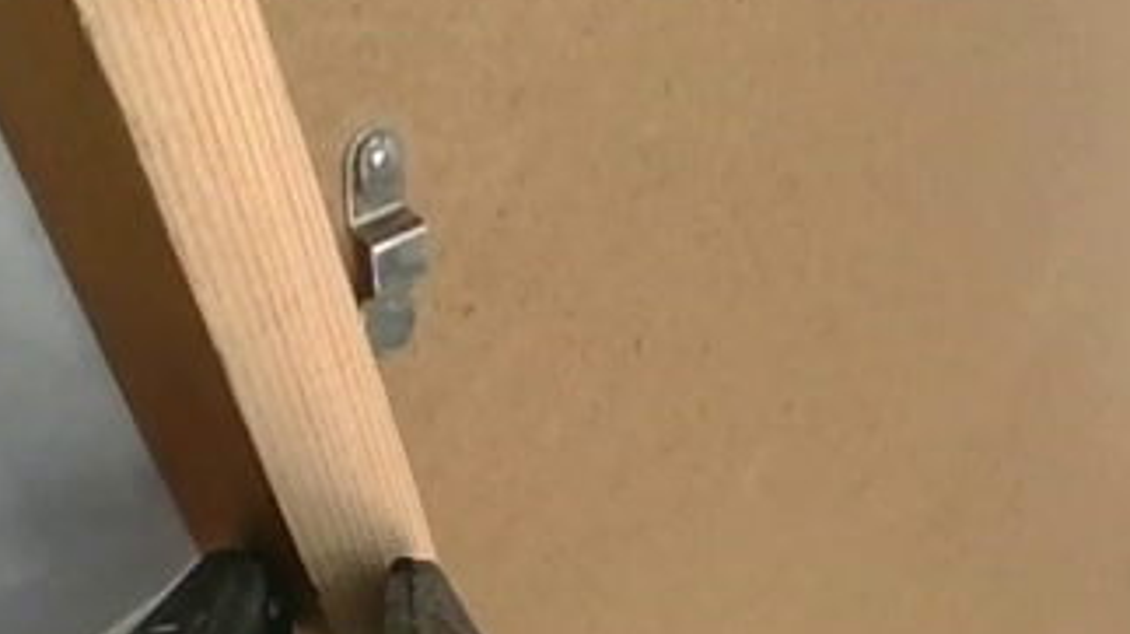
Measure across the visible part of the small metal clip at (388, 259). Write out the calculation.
True size ~ 2.3 cm
Opposite edges: (379, 130), (395, 350)
Size in the image = sqrt((395 - 379)**2 + (350 - 130)**2) = 221 px
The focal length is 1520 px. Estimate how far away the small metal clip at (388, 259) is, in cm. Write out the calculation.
Distance from the camera = focal length * true size / size in the image = 1520 * 2.3 / 221 = 15.8 cm
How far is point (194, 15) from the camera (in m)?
0.114
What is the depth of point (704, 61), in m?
0.184
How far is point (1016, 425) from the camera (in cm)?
29.9
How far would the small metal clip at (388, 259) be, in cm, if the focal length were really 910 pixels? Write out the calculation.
Distance from the camera = focal length * true size / size in the image = 910 * 2.3 / 221 = 9.5 cm
